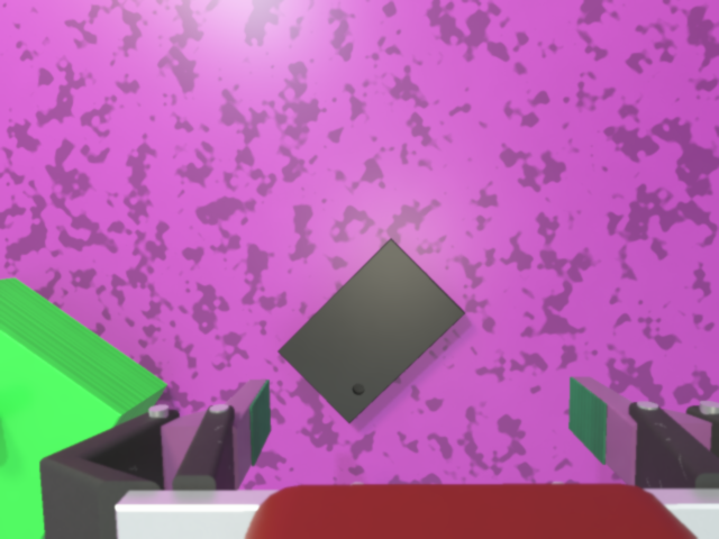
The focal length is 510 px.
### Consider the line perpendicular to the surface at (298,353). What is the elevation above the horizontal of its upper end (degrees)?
90 degrees

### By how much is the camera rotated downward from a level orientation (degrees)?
83 degrees

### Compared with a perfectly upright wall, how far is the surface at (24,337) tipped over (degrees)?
0 degrees

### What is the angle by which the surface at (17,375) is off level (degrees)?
0 degrees

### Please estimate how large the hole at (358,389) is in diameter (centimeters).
0.5cm

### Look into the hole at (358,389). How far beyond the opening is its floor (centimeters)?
0.3cm

